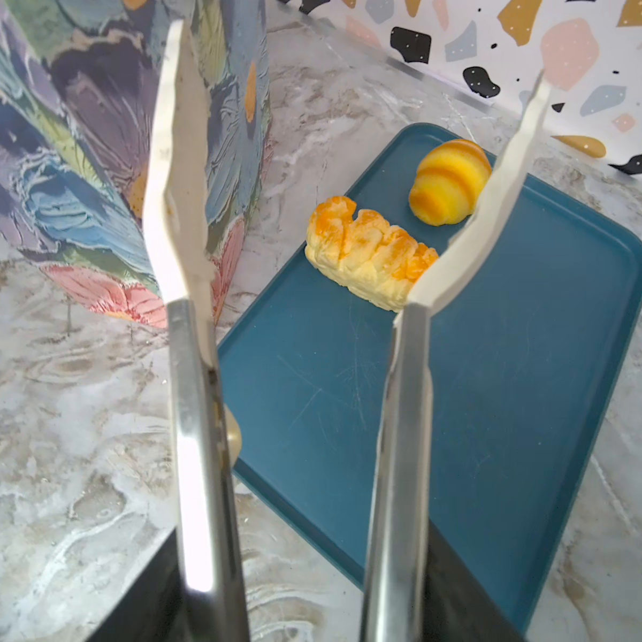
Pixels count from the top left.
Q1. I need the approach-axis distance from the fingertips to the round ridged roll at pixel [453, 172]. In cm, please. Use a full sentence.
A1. In the gripper's forward direction, the gap from the tips to the round ridged roll at pixel [453, 172] measures 27.8 centimetres.

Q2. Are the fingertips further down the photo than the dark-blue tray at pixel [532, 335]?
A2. Yes.

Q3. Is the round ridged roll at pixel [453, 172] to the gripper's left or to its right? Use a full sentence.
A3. To center on the round ridged roll at pixel [453, 172], the arm must translate right.

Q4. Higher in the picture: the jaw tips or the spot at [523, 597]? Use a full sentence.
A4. The jaw tips are higher in the picture.

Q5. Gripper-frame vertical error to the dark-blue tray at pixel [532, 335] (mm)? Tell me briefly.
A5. You'd move 63 millimetres down.

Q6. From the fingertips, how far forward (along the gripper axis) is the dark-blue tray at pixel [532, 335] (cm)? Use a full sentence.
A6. Measured along the approach axis, the fingertips are short of the dark-blue tray at pixel [532, 335] by 20.4 centimetres.

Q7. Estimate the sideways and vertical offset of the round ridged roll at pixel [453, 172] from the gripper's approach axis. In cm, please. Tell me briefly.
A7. Move the gripper 13.6 centimetres right and 5.2 centimetres up.

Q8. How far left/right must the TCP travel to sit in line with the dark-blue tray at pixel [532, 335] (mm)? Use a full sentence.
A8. The left/right gap between the gripper fingers and the dark-blue tray at pixel [532, 335] measures 197 millimetres right.

